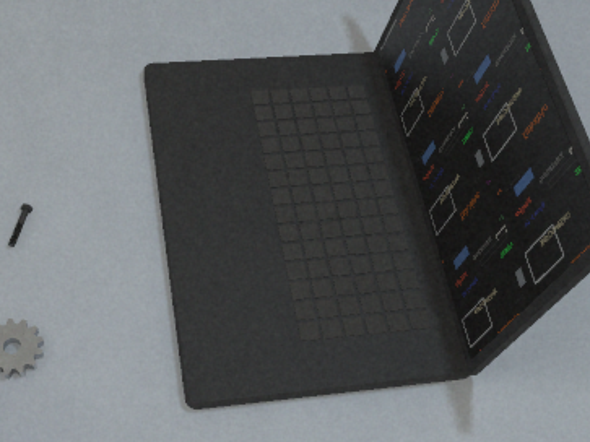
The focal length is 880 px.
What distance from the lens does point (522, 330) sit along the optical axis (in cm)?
65.9

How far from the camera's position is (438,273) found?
2.527 ft

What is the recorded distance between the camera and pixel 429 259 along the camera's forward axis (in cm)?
77.7

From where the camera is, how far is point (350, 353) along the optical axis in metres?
0.717

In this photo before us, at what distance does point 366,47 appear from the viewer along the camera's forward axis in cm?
91.9

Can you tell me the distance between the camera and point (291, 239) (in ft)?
2.515

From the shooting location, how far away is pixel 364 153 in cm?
82.9

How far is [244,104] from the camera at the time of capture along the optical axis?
0.841 meters
